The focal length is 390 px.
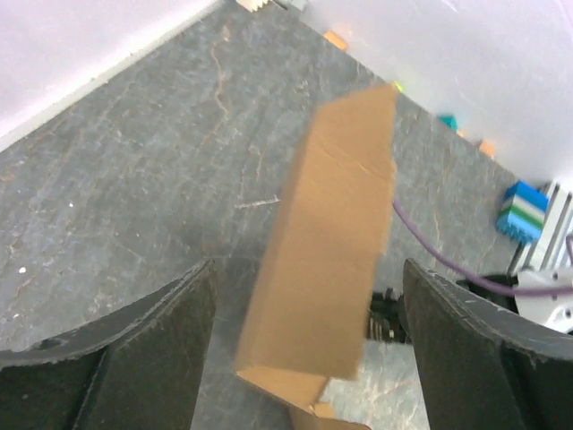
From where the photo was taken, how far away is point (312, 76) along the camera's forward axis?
71.1cm

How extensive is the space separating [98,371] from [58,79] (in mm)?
641

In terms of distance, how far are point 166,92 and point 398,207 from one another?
1.386 feet

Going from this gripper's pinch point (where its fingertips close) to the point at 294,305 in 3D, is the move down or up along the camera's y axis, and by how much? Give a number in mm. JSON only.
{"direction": "down", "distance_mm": 29}

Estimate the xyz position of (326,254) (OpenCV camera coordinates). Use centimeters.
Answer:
(2.2, 2.1, 20.8)

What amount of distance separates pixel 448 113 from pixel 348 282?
0.683 m

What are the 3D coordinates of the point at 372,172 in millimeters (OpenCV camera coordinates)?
(50, -25, 221)

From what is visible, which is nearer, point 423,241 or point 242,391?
point 242,391

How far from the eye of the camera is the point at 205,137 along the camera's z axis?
0.618m

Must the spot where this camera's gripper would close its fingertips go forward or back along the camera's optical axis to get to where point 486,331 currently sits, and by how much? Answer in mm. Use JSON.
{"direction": "back", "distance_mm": 72}

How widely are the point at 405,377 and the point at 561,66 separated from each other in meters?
0.530

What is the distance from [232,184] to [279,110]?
166mm

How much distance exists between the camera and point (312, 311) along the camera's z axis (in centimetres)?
19.7

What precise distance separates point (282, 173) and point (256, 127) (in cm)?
9.2

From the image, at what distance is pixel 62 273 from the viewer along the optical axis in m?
0.502

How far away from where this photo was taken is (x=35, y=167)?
0.549 m

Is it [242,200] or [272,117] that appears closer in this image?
[242,200]

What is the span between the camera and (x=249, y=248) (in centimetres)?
55.8

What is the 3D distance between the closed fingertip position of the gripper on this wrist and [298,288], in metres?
0.063

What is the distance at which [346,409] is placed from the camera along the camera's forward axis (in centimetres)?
49.4

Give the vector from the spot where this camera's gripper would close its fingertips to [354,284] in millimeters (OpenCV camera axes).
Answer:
(25, 16, 45)

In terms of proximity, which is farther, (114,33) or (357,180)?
(114,33)

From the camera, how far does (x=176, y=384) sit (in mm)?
105

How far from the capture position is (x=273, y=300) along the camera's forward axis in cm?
21.6

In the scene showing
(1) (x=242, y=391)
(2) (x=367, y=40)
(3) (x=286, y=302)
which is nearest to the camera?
(3) (x=286, y=302)

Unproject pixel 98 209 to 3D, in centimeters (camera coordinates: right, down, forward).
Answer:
(-25.4, -0.8, 54.3)

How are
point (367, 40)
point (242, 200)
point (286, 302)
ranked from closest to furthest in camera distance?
point (286, 302) < point (242, 200) < point (367, 40)
